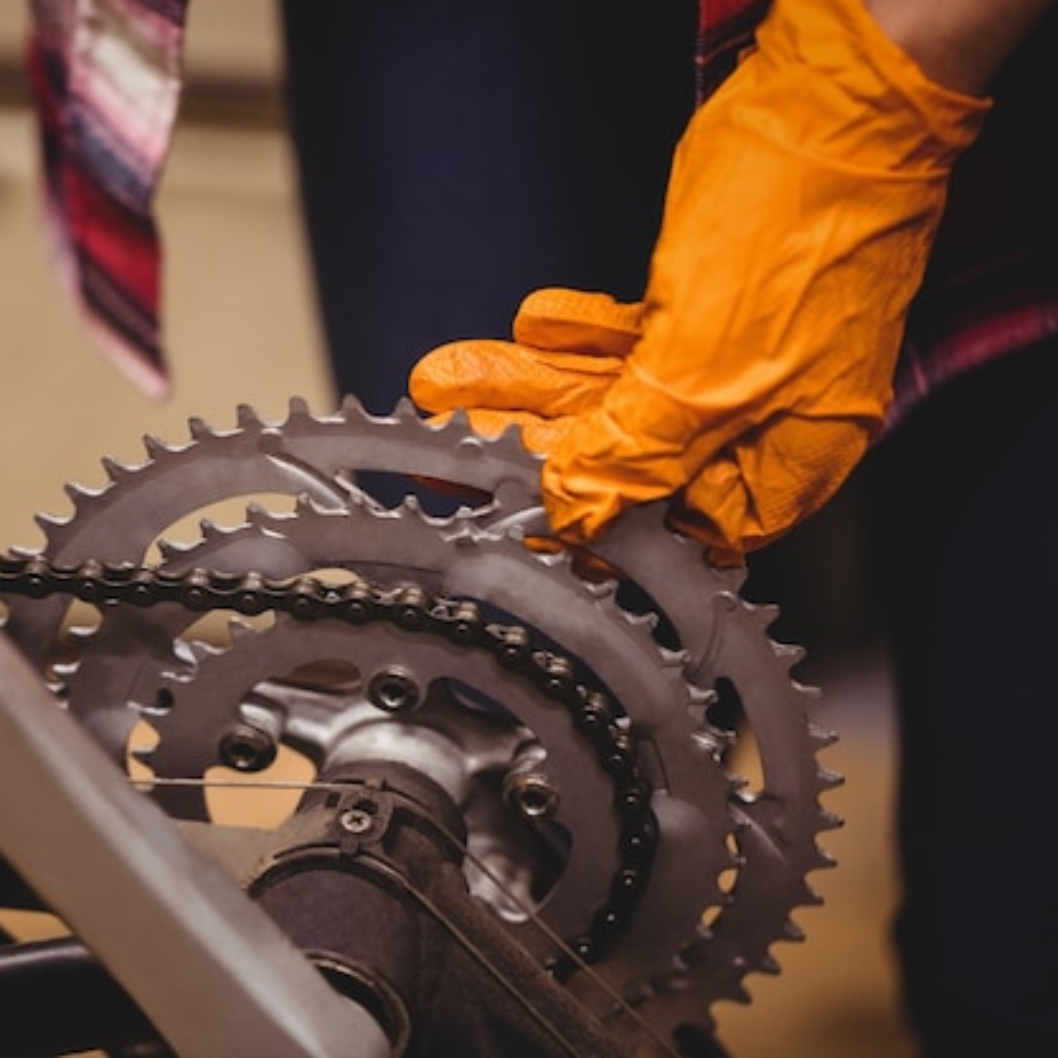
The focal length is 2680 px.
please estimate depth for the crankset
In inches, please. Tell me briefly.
The distance from the camera to the crankset is 23.8 inches.
